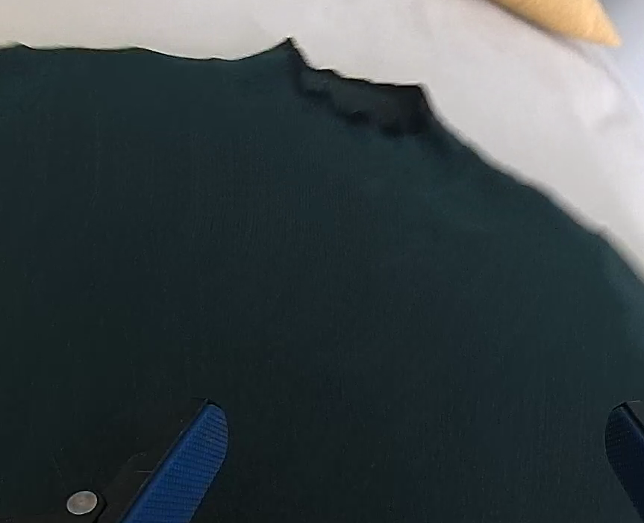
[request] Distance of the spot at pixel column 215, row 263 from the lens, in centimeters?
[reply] Approximately 20.8 cm.
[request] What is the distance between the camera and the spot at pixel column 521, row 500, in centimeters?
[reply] Estimated at 19.8 cm.
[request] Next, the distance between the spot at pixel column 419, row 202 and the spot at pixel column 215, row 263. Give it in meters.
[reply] Just about 0.144 m.
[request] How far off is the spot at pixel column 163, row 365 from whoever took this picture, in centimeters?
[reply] About 17.3 cm.
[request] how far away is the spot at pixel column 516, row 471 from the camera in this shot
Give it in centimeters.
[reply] The depth is 20.7 cm.
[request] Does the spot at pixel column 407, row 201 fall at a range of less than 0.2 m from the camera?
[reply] no
